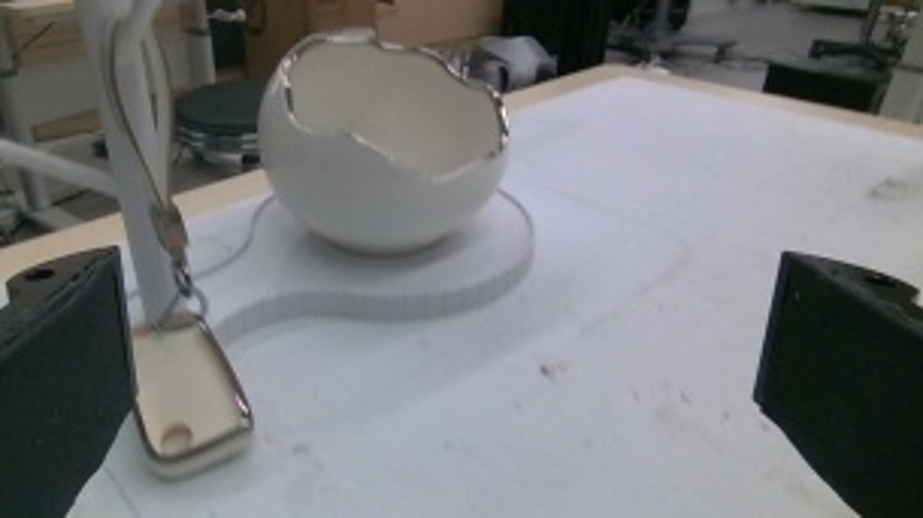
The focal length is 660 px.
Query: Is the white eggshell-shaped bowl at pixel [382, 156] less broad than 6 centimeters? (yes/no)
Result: No
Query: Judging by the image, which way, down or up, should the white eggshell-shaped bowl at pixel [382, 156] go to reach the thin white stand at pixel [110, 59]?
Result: up
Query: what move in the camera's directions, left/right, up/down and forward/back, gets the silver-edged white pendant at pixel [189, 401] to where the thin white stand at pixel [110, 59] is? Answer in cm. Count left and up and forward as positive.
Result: (2.2, 13.4, -2.5)
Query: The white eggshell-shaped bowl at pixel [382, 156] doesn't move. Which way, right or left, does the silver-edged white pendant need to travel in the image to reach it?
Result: right
